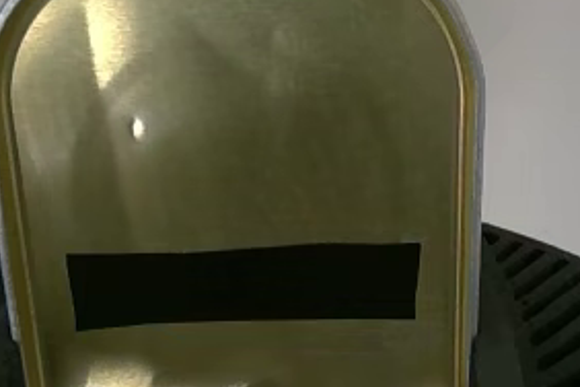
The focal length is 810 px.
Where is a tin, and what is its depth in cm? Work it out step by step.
Location: (231, 122)
Edge pixels: (11, 312), (474, 312)
Size in the image = 474 − 11 = 463 px
Physical size ≈ 5.3 cm
Depth = focal length × physical size / size in the image = 810 × 5.3 / 463 = 9.3 cm
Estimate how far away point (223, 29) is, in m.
0.087
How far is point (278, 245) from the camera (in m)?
0.091
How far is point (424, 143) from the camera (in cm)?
9.0
